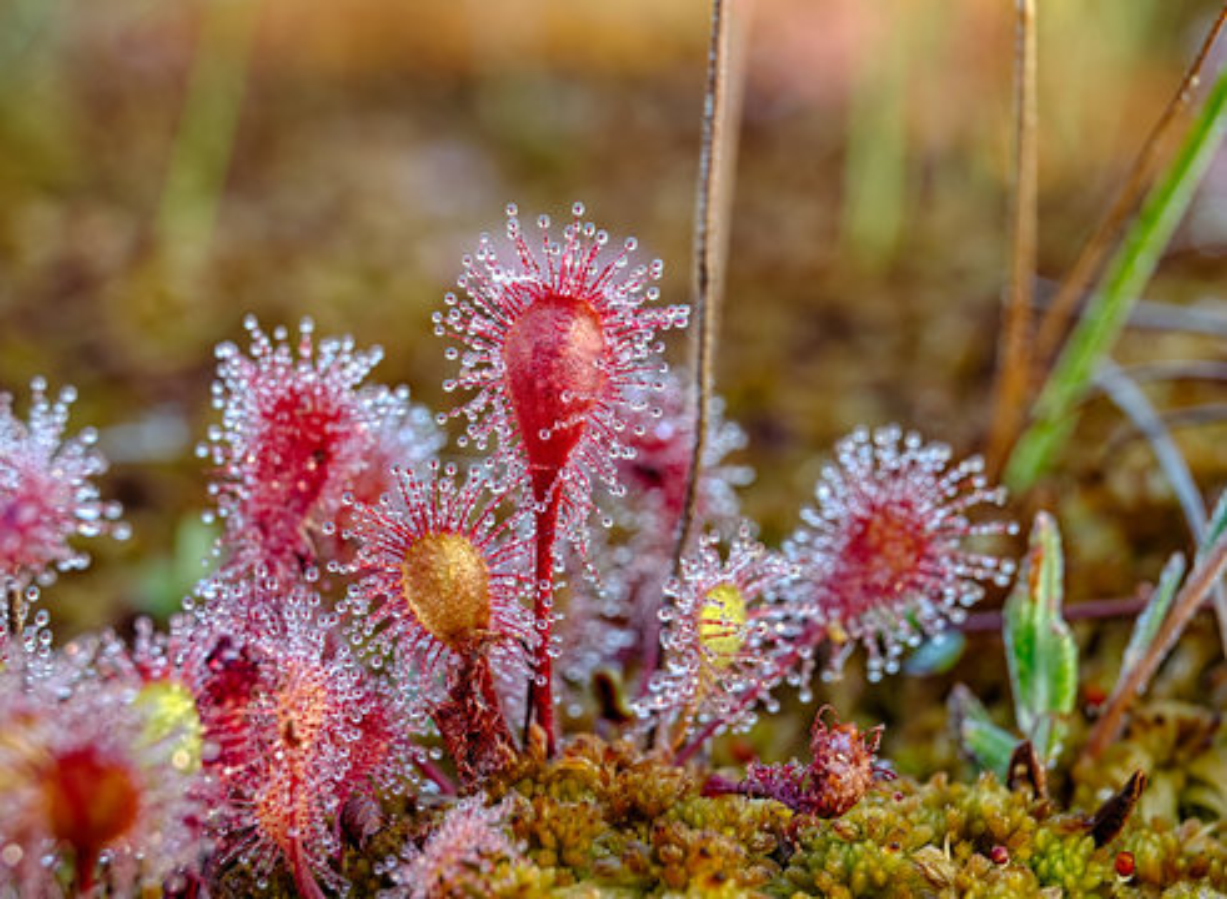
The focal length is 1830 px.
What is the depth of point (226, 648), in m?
0.097
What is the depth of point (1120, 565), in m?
0.136
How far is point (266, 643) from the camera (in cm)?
9.6
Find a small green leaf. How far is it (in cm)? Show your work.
Location: (1040, 643)
Edge pixels: (1040, 513), (1045, 760)
Apparent span = √((1045 − 1040)² + (760 − 513)²) = 247 px
Real span ≈ 1.5 cm
Depth = focal length × real span ÷ apparent span = 1830 × 1.5 ÷ 247 = 11.1 cm
